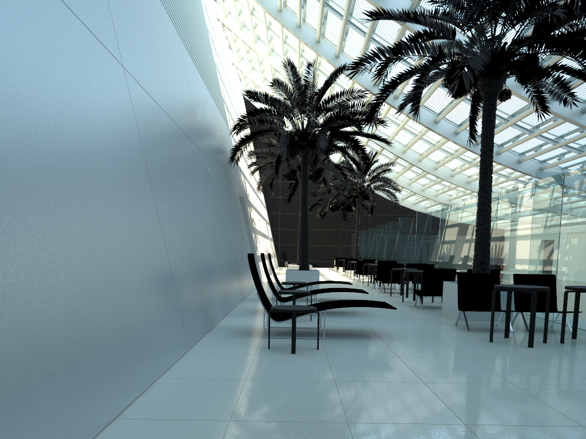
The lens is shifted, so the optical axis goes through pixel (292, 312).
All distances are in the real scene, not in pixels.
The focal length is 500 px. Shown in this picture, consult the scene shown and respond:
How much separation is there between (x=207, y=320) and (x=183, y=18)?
846cm

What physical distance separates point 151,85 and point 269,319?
3672 mm

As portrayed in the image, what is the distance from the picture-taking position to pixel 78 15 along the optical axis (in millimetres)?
4426

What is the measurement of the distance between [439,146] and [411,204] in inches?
636

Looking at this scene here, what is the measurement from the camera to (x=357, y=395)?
4.16 meters

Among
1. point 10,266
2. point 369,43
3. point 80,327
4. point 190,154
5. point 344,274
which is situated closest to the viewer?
point 10,266

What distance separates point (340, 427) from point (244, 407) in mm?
807

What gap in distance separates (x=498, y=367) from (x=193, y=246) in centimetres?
455

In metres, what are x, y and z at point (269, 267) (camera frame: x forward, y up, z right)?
(26.06, 2.32, -1.24)

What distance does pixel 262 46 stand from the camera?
84.5ft

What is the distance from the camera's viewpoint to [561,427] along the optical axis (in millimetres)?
3460

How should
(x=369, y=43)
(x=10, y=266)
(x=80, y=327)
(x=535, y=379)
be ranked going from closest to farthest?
(x=10, y=266) → (x=80, y=327) → (x=535, y=379) → (x=369, y=43)

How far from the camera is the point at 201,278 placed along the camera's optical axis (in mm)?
7528

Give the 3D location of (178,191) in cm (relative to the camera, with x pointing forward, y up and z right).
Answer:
(716, 174, -165)

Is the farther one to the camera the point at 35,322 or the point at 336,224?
the point at 336,224

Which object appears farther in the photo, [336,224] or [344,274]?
[336,224]

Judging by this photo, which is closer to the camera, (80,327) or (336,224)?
(80,327)

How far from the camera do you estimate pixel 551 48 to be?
26.8 ft

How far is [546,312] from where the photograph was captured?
6768mm

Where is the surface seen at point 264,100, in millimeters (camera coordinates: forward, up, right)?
(13563, 5767, -770)

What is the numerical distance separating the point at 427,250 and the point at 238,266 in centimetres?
778

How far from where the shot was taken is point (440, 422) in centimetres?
351

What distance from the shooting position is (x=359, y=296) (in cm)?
1374
